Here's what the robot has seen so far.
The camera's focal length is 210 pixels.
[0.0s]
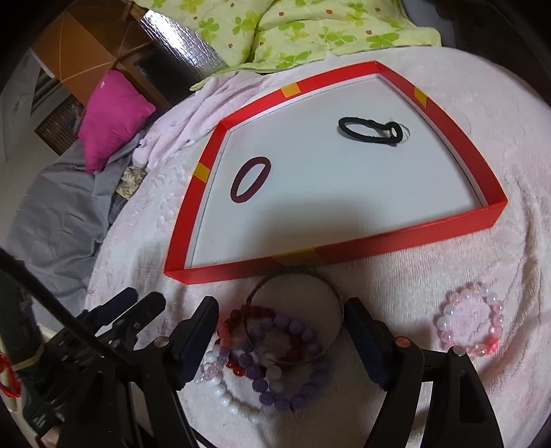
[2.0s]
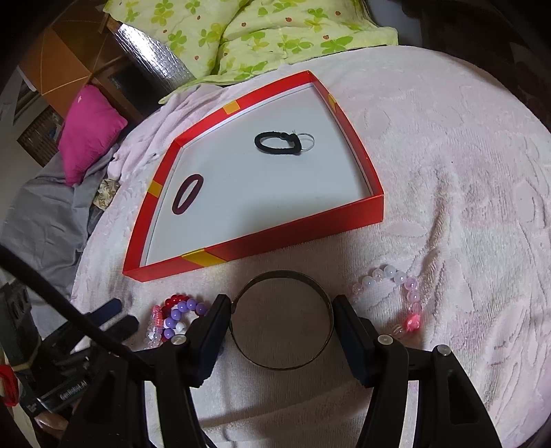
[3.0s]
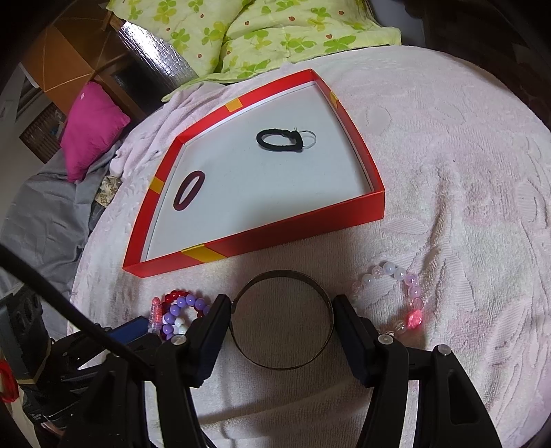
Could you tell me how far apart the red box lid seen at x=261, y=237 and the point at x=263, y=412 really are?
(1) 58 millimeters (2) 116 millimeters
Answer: 2
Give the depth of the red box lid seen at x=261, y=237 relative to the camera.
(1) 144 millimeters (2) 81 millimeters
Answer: 1
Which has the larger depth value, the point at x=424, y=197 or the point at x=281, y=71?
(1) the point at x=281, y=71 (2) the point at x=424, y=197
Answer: 1
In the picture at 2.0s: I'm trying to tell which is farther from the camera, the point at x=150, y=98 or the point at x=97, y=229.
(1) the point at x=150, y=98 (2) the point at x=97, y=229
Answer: 1
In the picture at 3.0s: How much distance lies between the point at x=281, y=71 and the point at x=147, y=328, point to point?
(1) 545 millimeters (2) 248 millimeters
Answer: 1
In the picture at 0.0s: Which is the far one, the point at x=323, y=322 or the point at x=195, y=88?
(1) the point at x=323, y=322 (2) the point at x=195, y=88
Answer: 2
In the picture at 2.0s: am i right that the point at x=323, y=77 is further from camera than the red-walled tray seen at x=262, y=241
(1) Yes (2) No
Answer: 1
